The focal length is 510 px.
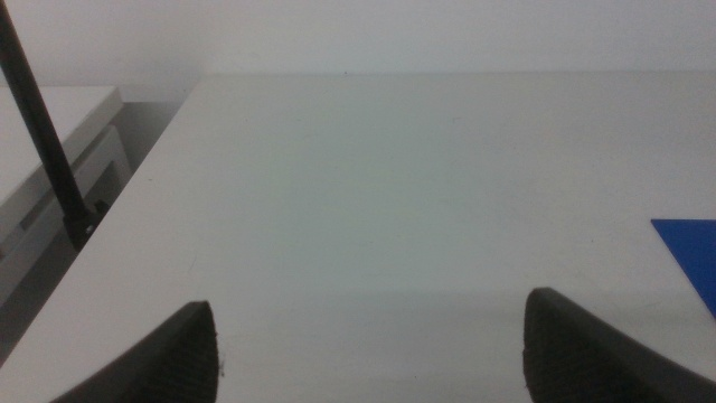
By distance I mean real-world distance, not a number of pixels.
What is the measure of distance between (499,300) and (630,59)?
0.439 metres

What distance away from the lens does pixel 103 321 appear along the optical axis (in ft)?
0.980

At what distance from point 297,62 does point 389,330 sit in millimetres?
415

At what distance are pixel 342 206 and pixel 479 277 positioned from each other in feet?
0.394

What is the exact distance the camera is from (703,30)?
0.577 meters

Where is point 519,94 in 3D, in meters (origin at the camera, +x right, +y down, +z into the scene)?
(0.180, -0.119, 0.565)

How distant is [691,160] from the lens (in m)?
0.439

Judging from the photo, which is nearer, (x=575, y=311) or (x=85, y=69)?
(x=575, y=311)

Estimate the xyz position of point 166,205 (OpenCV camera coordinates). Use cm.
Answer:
(-15.0, 0.3, 39.8)

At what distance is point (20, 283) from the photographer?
443mm

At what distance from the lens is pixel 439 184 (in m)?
0.414

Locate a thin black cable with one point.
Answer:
(46,133)

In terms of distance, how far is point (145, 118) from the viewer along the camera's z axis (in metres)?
0.661

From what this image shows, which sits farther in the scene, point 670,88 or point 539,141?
point 670,88

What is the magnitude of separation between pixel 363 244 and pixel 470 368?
117 mm

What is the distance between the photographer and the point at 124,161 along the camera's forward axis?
626mm

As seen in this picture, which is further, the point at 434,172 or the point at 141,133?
the point at 141,133

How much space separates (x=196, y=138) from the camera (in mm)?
493
